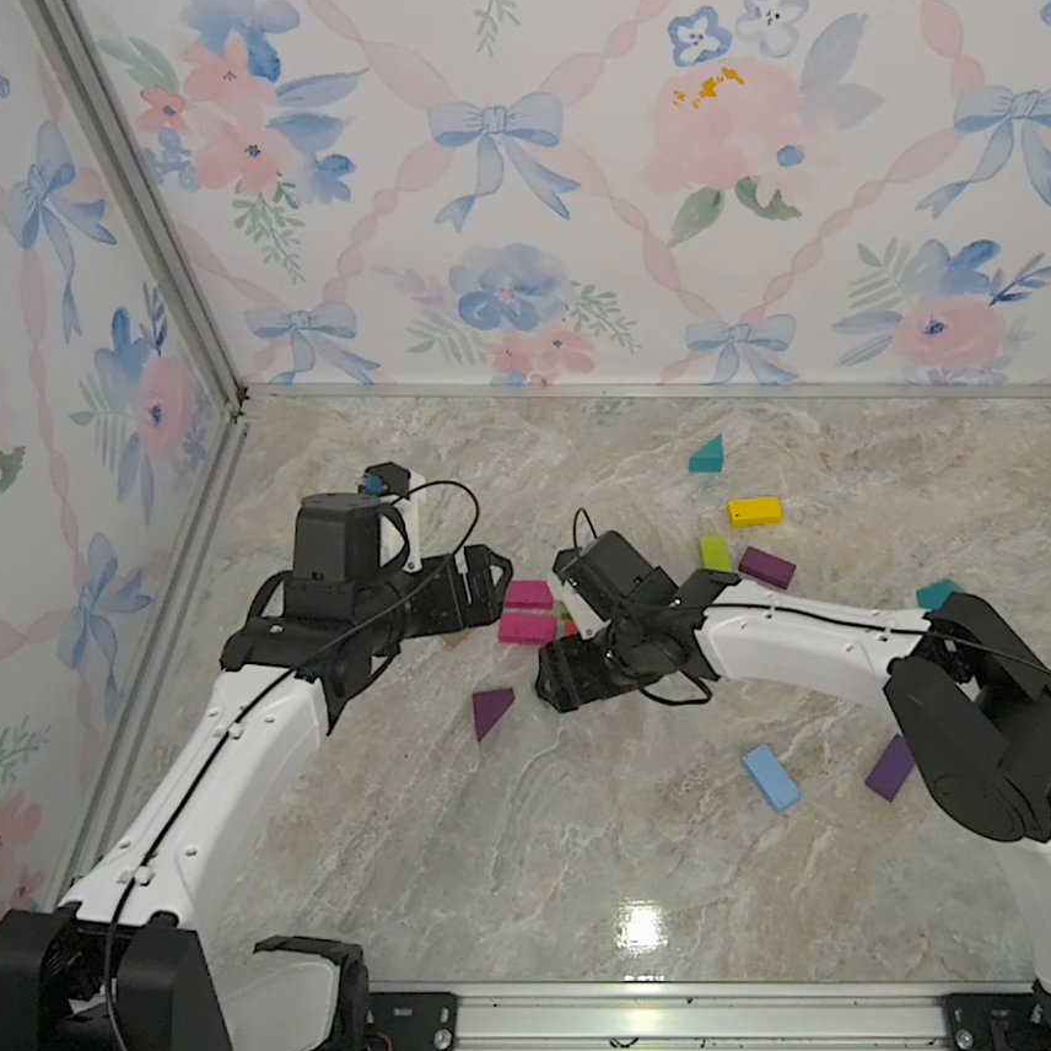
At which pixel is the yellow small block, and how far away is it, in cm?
(744, 515), 109.8 cm
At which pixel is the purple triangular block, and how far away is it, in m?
(488, 705), 0.942 m
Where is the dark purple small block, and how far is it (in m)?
(777, 571), 1.058 m
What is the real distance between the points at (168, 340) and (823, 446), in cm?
83.0
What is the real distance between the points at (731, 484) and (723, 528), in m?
0.071
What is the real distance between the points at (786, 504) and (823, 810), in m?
0.374
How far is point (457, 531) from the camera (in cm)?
109.0
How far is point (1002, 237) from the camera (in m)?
1.103
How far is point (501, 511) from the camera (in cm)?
111.3
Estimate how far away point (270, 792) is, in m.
0.526
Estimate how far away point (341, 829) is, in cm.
87.2
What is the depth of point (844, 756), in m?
0.918
